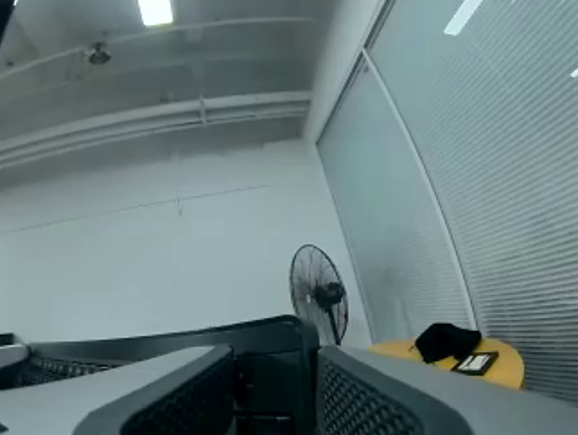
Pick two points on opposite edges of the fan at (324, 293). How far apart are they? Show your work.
Actual size ≈ 37.8 cm
Edge pixels: (291, 297), (345, 292)
Size in pixels = √((345 - 291)² + (297 - 292)²) = 54 px
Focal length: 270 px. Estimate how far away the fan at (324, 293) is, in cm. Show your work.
Distance = focal length × actual size / size in pixels = 270 × 37.8 / 54 = 189.0 cm
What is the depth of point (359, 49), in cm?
144.5
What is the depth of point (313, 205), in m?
2.413
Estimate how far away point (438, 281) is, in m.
1.231
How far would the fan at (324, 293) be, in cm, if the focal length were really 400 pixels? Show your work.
Distance = focal length × actual size / size in pixels = 400 × 37.8 / 54 = 280.0 cm
